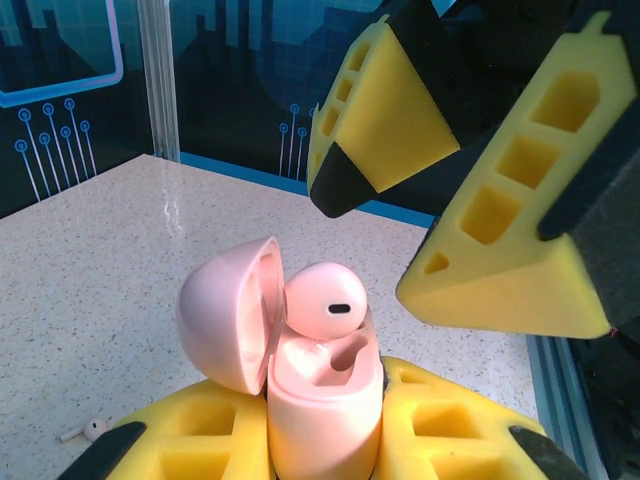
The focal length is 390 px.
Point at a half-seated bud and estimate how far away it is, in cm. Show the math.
Location: (324, 303)
Edge pixels: (286, 301), (367, 301)
Apparent span = 367 − 286 = 81 px
Actual span ≈ 1.6 cm
Depth = focal length × actual span / apparent span = 390 × 1.6 / 81 = 7.7 cm
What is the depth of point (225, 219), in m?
0.60
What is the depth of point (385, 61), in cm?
12.5
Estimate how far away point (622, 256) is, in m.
0.06
